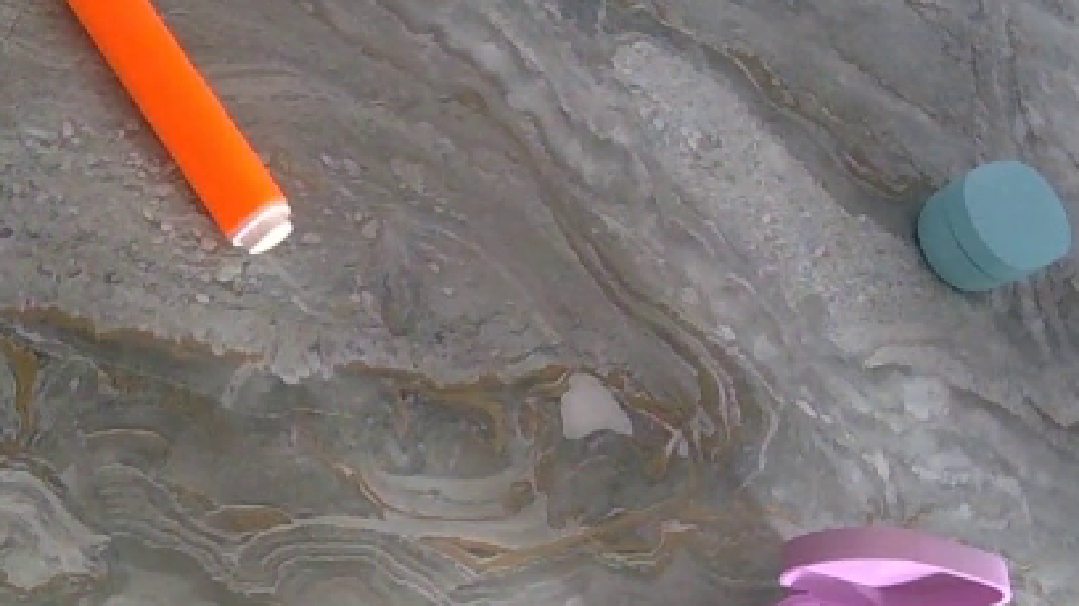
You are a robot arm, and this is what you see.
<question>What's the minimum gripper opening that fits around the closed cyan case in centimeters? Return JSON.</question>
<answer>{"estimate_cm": 4.0}</answer>
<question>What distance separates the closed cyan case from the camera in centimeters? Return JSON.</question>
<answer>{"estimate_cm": 34.7}</answer>
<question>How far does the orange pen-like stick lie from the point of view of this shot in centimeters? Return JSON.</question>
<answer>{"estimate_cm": 22.7}</answer>
